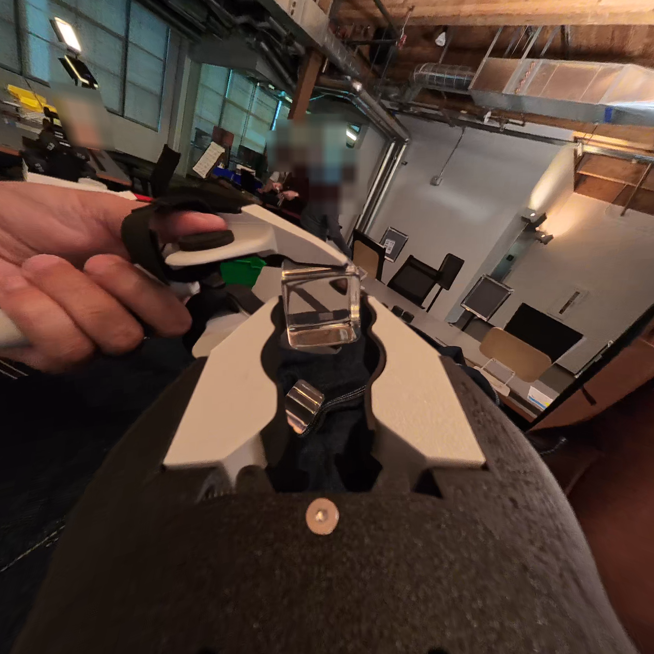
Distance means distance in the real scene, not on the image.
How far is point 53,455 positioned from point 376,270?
2.193 meters

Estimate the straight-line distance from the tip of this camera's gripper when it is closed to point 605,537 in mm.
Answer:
363

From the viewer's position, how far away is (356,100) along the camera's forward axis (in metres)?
3.952

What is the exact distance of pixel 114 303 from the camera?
0.441 feet

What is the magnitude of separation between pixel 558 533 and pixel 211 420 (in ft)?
0.252

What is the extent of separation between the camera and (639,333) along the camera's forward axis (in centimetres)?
101.1

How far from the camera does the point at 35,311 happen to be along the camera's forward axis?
0.382 ft

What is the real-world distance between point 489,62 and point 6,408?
3953 mm

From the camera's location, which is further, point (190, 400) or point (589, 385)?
point (589, 385)

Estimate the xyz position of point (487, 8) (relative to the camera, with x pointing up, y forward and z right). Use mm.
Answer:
(2783, 2394, 1404)

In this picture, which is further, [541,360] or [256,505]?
[541,360]

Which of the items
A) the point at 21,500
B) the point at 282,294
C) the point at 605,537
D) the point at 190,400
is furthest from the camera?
the point at 605,537

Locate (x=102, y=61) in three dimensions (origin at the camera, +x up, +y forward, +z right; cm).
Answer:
(457.5, 473.4, -387.0)

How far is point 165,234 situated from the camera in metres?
0.139

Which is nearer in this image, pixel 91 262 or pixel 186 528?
pixel 186 528

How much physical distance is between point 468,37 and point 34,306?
492.8 centimetres

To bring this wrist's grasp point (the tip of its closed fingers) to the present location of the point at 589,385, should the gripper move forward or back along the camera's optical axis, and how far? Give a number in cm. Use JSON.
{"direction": "forward", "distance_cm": 24.8}

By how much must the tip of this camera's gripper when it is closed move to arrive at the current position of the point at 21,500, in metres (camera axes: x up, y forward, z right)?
(-0.112, 0.002, -0.171)

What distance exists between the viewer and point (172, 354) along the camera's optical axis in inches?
11.80

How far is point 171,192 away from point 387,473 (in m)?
0.180

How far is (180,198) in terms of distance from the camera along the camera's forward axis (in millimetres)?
137

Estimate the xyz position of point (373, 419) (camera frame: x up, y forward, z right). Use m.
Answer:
(-0.024, 0.072, 0.012)

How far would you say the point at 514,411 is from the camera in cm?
154.9

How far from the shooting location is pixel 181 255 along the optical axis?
121 millimetres

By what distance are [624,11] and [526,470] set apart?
11.378ft

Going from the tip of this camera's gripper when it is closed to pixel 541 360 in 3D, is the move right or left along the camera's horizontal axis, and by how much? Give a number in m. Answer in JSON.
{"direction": "right", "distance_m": 1.178}

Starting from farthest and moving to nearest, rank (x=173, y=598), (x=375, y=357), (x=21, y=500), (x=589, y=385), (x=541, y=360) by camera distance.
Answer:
(x=541, y=360) → (x=589, y=385) → (x=21, y=500) → (x=375, y=357) → (x=173, y=598)
